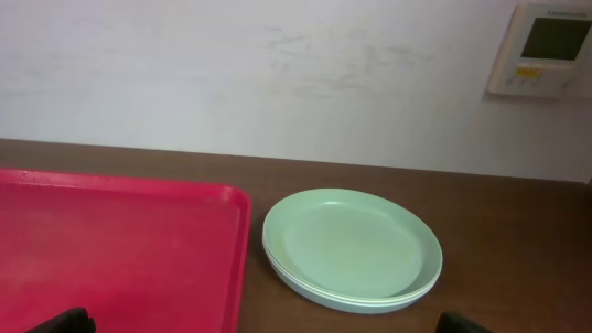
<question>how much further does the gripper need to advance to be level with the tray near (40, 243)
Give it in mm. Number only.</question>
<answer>251</answer>
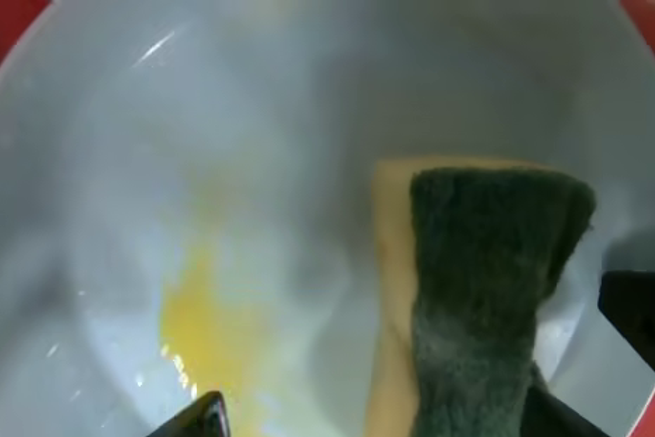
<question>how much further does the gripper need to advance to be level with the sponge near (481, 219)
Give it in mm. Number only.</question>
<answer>22</answer>
